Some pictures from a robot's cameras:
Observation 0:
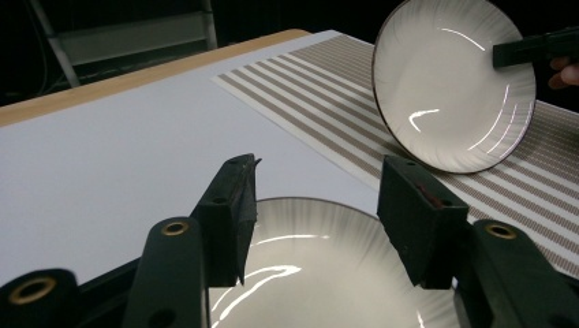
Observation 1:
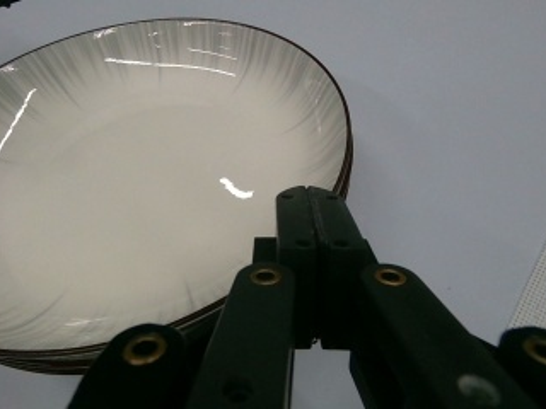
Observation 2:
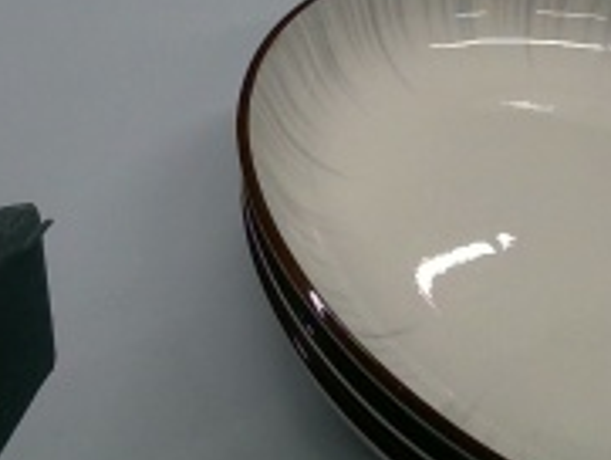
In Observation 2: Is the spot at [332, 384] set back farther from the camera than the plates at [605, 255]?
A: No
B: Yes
A
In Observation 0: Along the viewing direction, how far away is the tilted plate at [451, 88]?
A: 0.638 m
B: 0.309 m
B
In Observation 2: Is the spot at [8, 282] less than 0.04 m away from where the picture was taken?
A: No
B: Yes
A
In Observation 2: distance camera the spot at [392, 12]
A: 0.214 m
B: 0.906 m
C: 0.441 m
A
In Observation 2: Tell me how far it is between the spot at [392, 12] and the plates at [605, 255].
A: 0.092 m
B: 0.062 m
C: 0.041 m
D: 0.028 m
A
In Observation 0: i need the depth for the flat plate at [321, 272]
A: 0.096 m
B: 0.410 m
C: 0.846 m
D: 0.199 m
D
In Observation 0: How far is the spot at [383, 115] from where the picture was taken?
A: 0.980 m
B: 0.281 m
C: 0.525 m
B
